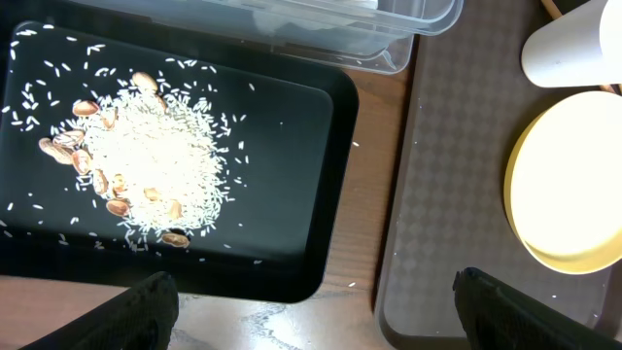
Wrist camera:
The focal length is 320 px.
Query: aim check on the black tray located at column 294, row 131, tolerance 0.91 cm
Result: Nope
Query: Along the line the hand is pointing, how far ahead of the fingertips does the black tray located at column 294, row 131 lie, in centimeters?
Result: The axial distance from the jaws to the black tray located at column 294, row 131 is 19.4 cm.
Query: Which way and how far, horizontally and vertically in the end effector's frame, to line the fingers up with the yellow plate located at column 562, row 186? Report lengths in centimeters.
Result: To line the gripper up with the yellow plate located at column 562, row 186 in its own frame, it should move 26.2 cm to the right and 8.2 cm down.
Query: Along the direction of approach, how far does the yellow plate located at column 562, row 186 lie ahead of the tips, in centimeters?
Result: The remaining forward travel before the fingers are even with the yellow plate located at column 562, row 186 is 22.0 cm.
